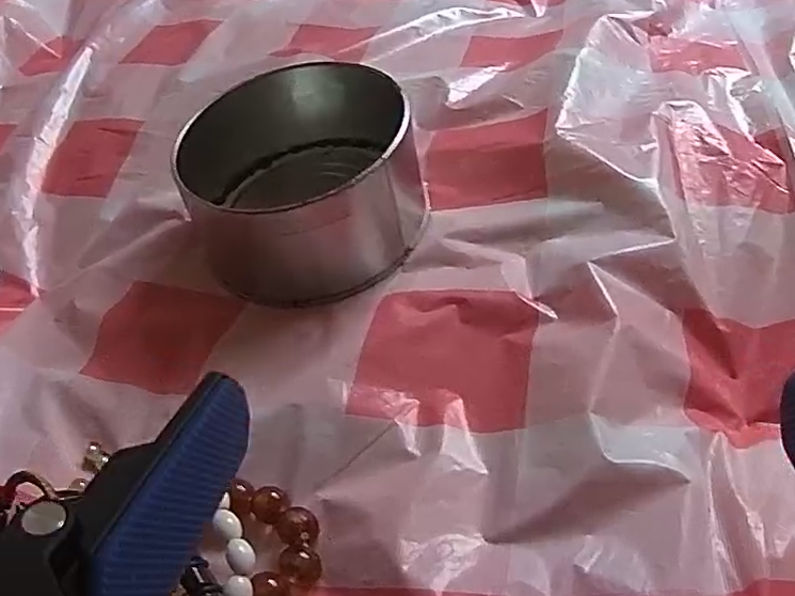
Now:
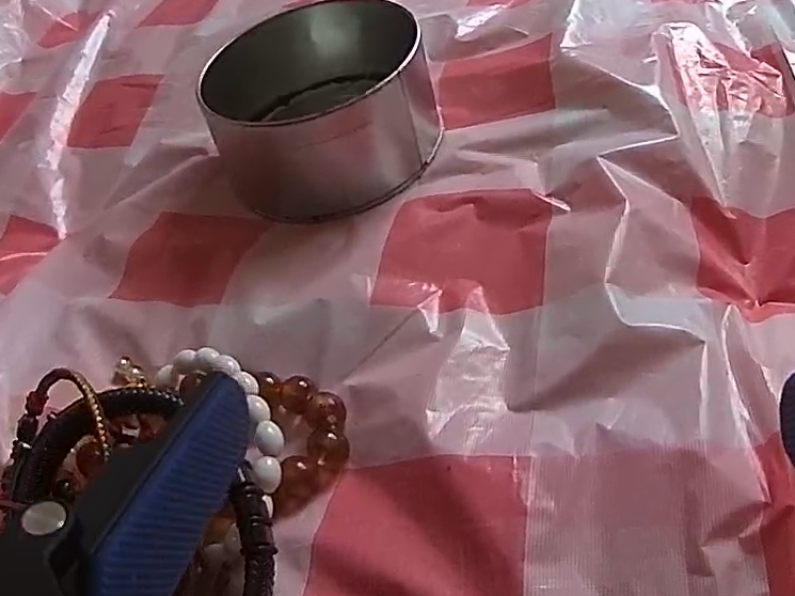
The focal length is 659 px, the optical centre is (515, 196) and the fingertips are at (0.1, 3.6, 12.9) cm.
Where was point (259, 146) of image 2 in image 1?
[237, 228]
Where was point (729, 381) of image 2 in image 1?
[711, 520]
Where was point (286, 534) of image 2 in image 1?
out of view
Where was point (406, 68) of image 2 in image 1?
[391, 154]
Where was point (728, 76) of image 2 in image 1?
[729, 165]
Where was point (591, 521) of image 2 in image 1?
out of view
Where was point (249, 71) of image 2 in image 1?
[229, 129]
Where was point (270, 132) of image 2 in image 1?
[248, 218]
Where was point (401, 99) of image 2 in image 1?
[385, 183]
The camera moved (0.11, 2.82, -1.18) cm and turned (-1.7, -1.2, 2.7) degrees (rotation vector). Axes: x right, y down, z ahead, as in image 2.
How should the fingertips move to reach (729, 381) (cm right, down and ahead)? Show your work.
Match in image 1: (711, 520)
Lens distortion: too large to triangulate
Estimated depth ≈ 16.1 cm
Right of the camera ≈ 5.6 cm
Down from the camera ≈ 4.8 cm
Offset = (right, down, depth) - fingertips = (5.6, 4.8, 16.1) - (0.1, 3.6, 12.9) = (5.5, 1.2, 3.2) cm
If I closed now, would that point be between the fingertips? no
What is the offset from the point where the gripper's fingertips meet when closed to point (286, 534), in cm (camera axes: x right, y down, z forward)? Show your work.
Match in image 1: out of view, so can't triangulate
Estimated depth ≈ 14.6 cm
Right of the camera ≈ -5.9 cm
Down from the camera ≈ 8.7 cm
Offset = (right, down, depth) - fingertips = (-5.9, 8.7, 14.6) - (0.1, 3.6, 12.9) = (-6.0, 5.1, 1.7) cm
If I closed now, would that point be between the fingertips? no
